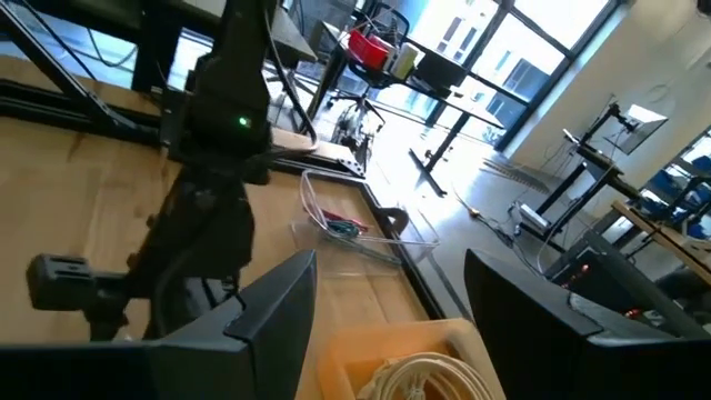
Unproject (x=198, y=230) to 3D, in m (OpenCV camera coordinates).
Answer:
(-0.115, 0.020, 0.252)

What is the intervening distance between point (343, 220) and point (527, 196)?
14.914ft

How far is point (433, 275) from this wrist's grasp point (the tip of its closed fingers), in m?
0.61

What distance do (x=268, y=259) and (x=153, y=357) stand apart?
53.9cm

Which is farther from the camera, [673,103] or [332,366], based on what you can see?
[673,103]

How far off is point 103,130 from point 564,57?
564.9cm

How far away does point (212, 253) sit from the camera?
260 millimetres

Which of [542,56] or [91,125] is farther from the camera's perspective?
[542,56]

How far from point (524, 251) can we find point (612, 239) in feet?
2.31

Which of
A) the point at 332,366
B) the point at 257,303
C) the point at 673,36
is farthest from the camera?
the point at 673,36

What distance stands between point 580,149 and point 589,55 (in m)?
2.33

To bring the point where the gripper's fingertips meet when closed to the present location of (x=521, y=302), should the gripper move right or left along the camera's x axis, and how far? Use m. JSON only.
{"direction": "right", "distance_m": 0.023}

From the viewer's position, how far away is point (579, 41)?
4.71 metres

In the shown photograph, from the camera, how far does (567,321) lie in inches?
2.50

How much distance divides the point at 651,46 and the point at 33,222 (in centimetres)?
585.8

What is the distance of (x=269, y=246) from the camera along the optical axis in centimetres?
57.8

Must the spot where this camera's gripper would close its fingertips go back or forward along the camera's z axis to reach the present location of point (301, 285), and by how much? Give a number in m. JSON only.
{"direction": "back", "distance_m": 0.024}

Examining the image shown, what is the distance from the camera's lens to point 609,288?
2.39 metres

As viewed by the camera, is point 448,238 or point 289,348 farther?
point 448,238

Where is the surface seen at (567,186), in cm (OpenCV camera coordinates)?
(208.4, -15.9, 364.3)

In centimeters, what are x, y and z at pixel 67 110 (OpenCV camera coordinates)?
(-46.9, -14.5, 56.5)

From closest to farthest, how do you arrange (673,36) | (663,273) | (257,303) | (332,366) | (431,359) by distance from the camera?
(257,303), (332,366), (431,359), (663,273), (673,36)

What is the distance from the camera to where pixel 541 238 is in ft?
11.23

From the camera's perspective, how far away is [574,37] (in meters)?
4.68

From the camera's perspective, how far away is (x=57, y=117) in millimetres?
548

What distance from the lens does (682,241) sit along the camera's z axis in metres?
2.31

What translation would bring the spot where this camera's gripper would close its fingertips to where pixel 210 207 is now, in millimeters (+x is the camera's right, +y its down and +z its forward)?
(-117, -15, 142)
